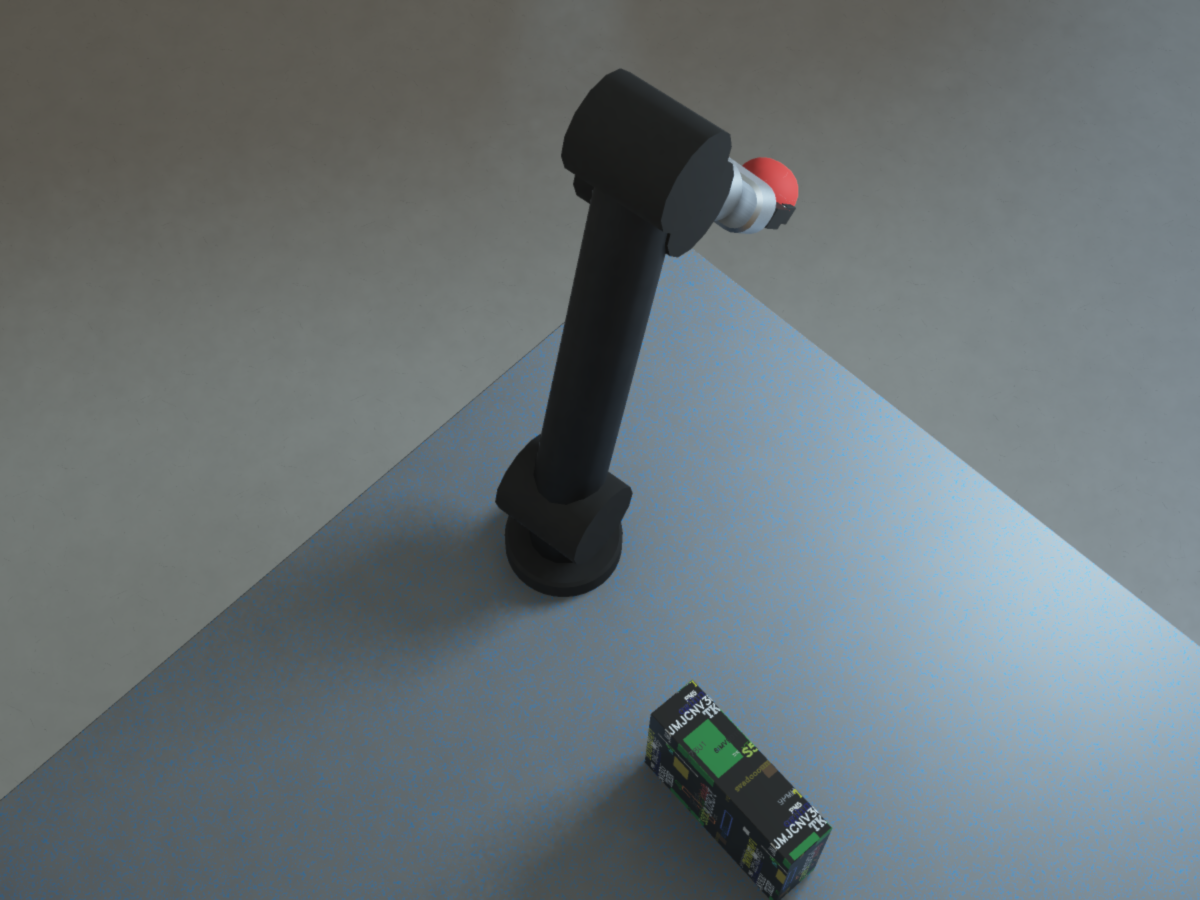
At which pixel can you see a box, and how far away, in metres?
[735,792], 1.848 metres

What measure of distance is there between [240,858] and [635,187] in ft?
2.91

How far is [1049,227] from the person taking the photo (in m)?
3.53

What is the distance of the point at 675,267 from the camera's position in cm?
235.9

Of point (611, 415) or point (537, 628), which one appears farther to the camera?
point (537, 628)

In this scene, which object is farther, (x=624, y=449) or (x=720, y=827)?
(x=624, y=449)

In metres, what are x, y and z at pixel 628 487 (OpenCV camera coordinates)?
(0.032, 0.043, 2.022)

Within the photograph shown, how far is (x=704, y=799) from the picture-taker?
1920 mm

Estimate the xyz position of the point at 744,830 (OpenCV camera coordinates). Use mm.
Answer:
(152, 400, 1869)

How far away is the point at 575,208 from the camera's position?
3.53 metres

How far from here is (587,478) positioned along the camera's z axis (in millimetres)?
1957

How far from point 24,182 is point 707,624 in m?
2.05

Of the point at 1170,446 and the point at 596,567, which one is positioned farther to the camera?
the point at 1170,446

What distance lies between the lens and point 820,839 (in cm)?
183.1

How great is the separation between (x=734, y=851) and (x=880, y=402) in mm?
628

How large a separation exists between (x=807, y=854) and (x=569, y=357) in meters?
0.57

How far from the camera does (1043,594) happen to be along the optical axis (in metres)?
2.14

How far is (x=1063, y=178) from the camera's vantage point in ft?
11.79
